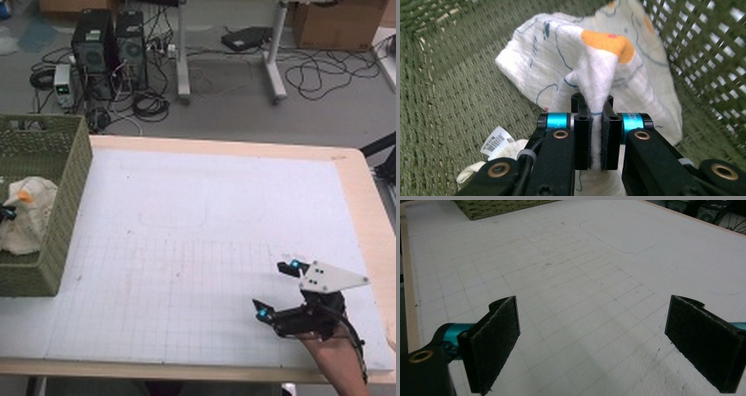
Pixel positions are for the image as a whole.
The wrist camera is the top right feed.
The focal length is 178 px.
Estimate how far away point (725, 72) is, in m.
0.125
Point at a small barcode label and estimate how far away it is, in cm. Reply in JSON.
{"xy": [495, 139], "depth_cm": 18.2}
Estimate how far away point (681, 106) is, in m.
0.165
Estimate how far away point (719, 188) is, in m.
0.048
